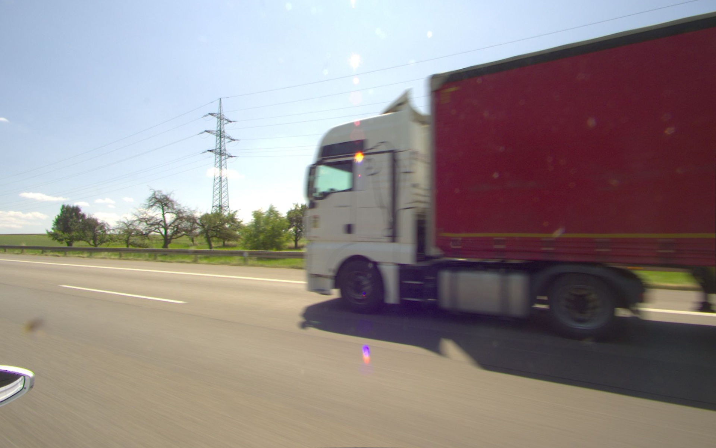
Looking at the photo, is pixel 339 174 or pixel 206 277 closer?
pixel 339 174

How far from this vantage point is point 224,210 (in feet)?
256

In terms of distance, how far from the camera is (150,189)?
49.9 meters

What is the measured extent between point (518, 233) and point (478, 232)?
0.56 metres

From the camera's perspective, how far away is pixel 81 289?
9.92 meters

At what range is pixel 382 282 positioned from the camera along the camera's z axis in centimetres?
662

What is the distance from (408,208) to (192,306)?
4.79m

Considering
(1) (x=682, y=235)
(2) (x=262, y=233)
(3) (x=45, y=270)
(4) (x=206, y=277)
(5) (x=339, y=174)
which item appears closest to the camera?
(1) (x=682, y=235)

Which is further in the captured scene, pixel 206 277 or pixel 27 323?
pixel 206 277

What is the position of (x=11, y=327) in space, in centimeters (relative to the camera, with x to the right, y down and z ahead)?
(-557, 150, 588)

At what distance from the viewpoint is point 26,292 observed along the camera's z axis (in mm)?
9465

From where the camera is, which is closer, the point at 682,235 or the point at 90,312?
the point at 682,235

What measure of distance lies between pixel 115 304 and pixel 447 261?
6.92 meters

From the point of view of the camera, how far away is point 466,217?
582cm

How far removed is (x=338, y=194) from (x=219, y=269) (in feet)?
35.3

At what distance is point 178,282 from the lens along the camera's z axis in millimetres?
11436

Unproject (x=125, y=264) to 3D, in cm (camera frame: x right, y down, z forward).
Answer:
(-1184, 163, 1856)

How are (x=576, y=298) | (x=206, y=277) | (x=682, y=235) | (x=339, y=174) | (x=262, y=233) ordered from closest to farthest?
(x=682, y=235) → (x=576, y=298) → (x=339, y=174) → (x=206, y=277) → (x=262, y=233)

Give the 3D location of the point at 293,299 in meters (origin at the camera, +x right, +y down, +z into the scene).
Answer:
(-1.49, 1.51, 8.43)

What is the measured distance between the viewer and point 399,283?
652 cm

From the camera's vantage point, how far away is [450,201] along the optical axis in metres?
7.26

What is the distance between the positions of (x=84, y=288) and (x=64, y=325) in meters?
5.12

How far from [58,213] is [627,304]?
82758 mm
